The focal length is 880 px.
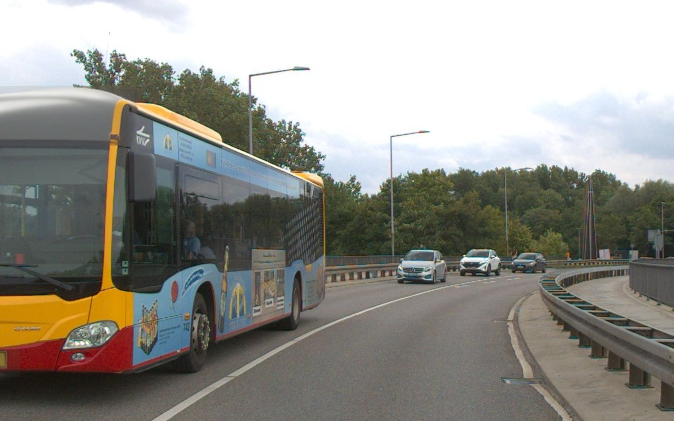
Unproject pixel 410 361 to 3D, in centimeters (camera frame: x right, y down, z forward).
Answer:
(102, 201, 1219)

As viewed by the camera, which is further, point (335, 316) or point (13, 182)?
point (335, 316)

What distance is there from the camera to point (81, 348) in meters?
8.97

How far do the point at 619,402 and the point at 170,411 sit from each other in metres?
4.26

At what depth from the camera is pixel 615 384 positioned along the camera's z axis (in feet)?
30.8

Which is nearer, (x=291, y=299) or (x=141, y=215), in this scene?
(x=141, y=215)

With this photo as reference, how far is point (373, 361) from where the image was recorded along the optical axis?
12.1 meters

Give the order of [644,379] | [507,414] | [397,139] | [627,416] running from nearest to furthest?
[627,416] → [507,414] → [644,379] → [397,139]

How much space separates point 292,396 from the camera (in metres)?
9.13

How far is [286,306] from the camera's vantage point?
15.6 meters

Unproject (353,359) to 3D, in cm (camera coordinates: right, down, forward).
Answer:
(24, 199, 1229)

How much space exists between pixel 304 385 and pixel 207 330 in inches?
77.1

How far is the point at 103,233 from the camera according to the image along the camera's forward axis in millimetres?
10420

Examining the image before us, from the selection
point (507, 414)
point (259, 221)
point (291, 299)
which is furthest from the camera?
point (259, 221)

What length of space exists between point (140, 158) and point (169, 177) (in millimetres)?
353

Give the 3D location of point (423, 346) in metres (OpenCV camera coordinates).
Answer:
(1.41, 2.11, 14.22)

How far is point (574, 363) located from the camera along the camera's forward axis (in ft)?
37.1

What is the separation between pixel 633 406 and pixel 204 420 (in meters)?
3.97

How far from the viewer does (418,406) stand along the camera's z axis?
8.67 m

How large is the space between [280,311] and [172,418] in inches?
291

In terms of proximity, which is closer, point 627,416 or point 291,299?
point 627,416

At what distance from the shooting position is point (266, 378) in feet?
34.3

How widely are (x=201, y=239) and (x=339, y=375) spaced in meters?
2.44
